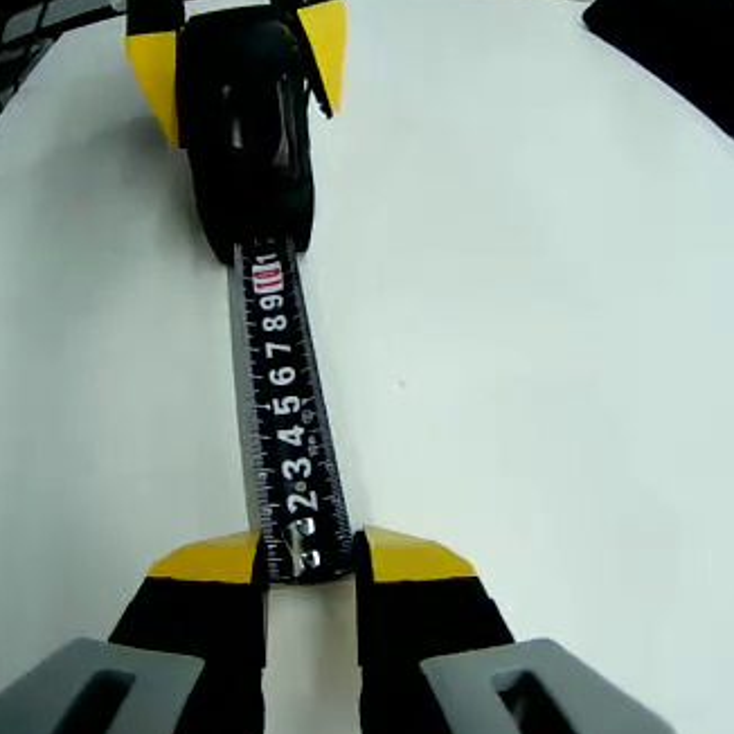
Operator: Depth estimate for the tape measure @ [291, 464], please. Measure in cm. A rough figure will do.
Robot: Around 13 cm.
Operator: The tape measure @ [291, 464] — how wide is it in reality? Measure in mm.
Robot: 24 mm
